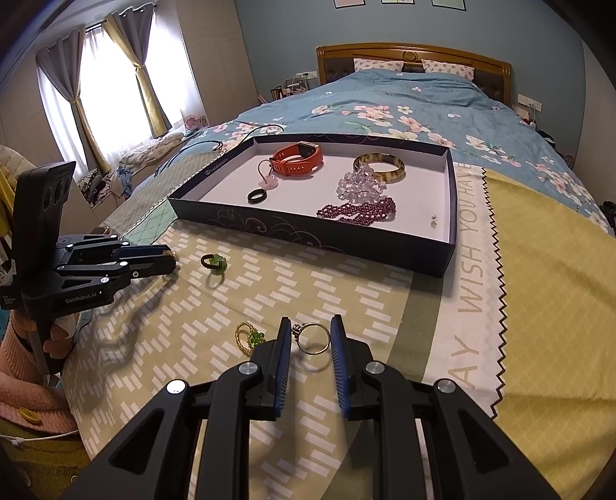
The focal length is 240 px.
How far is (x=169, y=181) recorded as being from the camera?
374 mm

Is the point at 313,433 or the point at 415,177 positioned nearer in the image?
the point at 313,433

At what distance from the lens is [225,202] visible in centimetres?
26.4

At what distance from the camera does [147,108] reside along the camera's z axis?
5.152ft

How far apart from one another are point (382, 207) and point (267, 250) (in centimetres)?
11.0

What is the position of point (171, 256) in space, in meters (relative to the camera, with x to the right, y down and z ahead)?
(-0.123, -0.009, 0.186)

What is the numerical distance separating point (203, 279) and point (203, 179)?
17.0cm

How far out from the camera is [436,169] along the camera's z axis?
0.806ft

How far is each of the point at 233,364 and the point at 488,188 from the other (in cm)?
31.2

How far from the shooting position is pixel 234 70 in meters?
1.893

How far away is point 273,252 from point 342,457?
15.7cm

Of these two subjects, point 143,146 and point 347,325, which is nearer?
point 347,325

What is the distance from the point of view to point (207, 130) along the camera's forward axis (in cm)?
96.8

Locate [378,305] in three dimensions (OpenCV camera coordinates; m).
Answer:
(0.044, 0.025, 0.145)

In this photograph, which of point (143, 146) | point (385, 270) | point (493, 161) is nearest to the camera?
point (385, 270)

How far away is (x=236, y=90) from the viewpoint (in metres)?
2.070

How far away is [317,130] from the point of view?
529 mm
